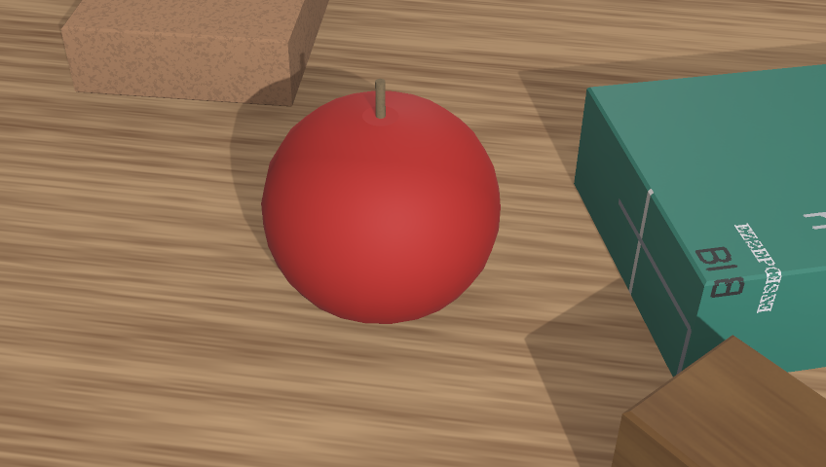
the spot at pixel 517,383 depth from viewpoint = 11.0 in
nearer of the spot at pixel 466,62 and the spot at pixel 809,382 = the spot at pixel 809,382
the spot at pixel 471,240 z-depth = 10.6 in
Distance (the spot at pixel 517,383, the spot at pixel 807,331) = 2.9 in
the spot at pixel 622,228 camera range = 12.0 in
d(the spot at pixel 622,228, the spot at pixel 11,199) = 7.4 in
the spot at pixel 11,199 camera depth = 13.2 in
